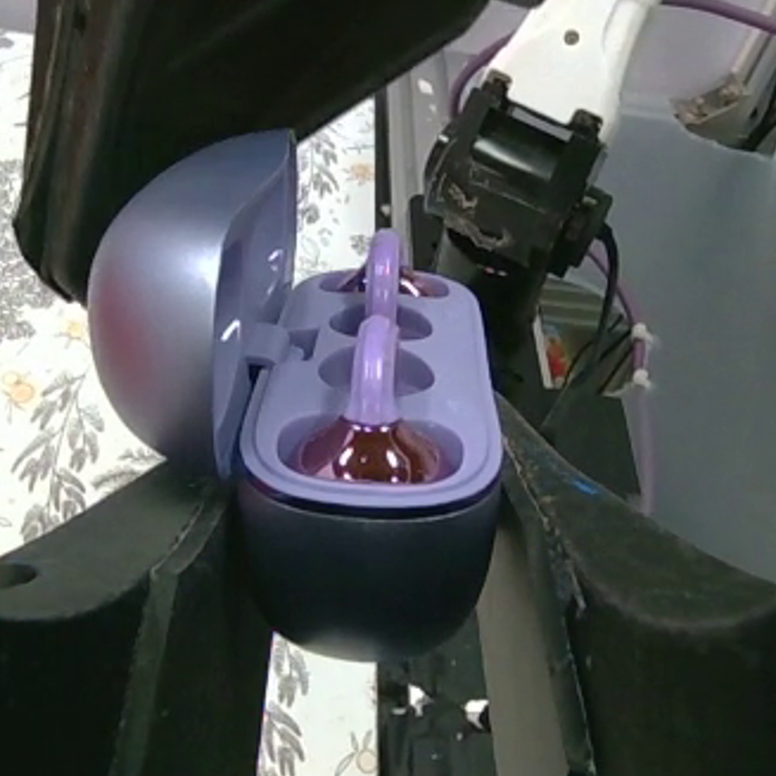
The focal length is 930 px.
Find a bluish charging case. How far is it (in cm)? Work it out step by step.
Position in the image: (221, 357)
Edges: (163, 173), (474, 601)
Apparent size = sqrt((474 - 163)**2 + (601 - 173)**2) = 529 px
Actual size ~ 5.4 cm
Depth = focal length * actual size / apparent size = 930 * 5.4 / 529 = 9.5 cm
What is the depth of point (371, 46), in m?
0.145
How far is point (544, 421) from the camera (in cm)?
49.8
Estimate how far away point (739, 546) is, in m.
0.469
